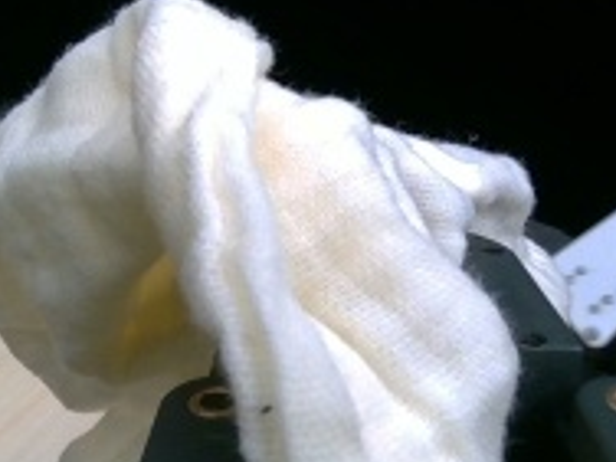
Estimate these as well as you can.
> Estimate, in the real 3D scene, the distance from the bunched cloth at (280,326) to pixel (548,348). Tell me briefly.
The real-world distance between the bunched cloth at (280,326) and pixel (548,348) is approximately 3.6 cm.
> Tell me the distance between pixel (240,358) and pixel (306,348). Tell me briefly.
Between pixel (240,358) and pixel (306,348), the distance is 0.6 cm.
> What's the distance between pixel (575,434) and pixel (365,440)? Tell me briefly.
Going straight from pixel (575,434) to pixel (365,440) covers 2.5 cm.
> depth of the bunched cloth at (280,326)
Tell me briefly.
The bunched cloth at (280,326) appears at a camera distance of 6.6 cm.
